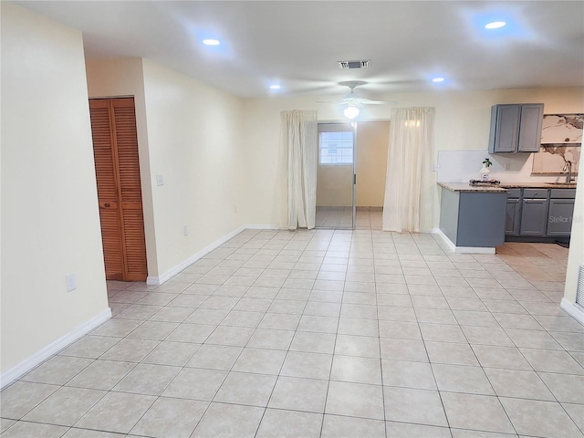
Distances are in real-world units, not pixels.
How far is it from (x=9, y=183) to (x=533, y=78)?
18.9 feet

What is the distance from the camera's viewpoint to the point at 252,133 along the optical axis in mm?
6793

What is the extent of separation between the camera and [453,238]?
5.33 metres

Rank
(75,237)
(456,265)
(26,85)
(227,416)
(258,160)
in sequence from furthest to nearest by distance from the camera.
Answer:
(258,160), (456,265), (75,237), (26,85), (227,416)

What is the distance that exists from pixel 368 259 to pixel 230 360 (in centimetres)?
280

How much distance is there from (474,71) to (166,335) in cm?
436

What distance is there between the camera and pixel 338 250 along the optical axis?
5430 millimetres

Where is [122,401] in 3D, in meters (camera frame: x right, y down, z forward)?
(-0.97, 1.05, 2.15)

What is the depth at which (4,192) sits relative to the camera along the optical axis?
2.28 metres

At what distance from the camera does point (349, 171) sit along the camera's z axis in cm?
816

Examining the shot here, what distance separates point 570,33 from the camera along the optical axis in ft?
9.73

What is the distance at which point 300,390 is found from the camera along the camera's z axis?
2.24 m

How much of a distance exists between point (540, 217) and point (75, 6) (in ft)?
20.5

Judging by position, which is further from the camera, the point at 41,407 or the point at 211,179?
the point at 211,179

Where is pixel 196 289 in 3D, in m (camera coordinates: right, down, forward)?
(-1.00, 0.74, 3.92)

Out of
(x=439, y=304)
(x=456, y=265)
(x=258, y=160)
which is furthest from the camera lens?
(x=258, y=160)

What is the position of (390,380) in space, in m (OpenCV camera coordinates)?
(0.61, 1.00, 2.33)

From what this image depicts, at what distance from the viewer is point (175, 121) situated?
14.2 feet

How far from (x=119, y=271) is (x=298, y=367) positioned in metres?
2.72

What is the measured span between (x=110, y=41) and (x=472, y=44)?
307cm

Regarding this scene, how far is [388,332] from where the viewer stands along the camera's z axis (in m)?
2.95

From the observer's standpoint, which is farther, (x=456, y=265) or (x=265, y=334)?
(x=456, y=265)
